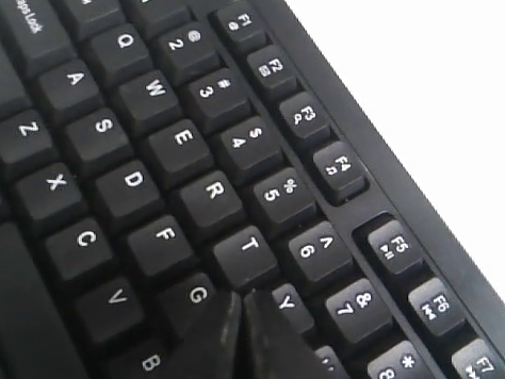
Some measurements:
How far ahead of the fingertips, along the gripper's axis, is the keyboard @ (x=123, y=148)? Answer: ~0.047 m.
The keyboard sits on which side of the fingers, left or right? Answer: Left.
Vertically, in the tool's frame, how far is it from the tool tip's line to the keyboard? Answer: 0.037 m up.
